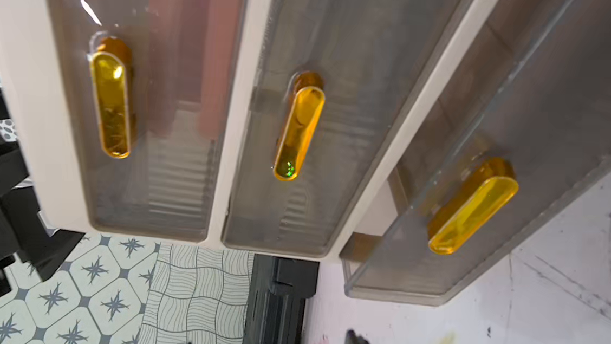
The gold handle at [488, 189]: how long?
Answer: 2 inches
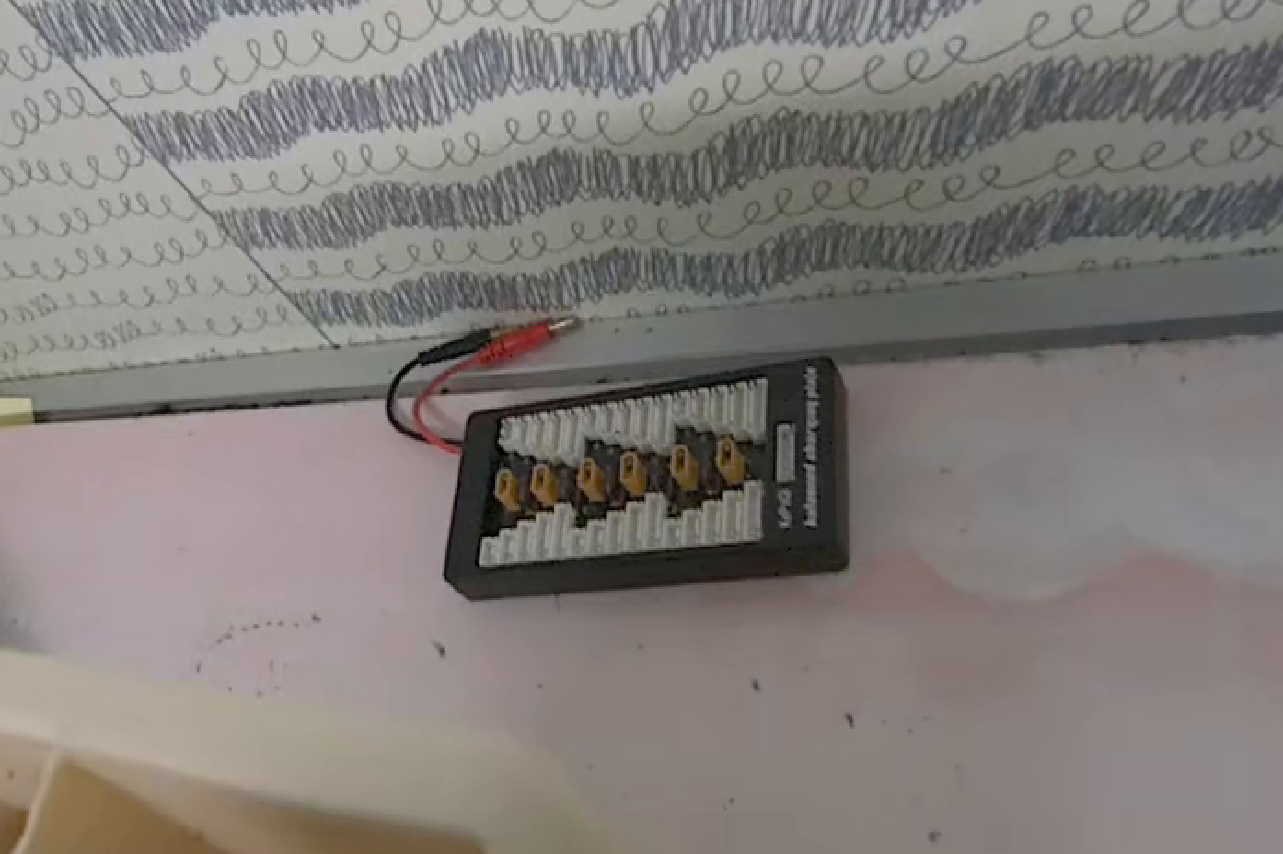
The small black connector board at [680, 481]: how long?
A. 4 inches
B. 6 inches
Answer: B. 6 inches
